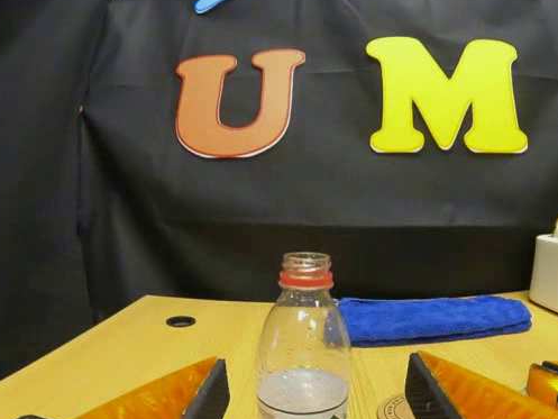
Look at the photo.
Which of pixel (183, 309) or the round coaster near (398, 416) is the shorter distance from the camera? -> The round coaster near (398, 416).
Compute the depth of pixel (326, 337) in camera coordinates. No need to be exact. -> 169 mm.
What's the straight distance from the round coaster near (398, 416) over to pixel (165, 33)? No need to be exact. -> 976 mm.
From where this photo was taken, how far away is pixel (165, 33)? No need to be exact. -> 781 mm.
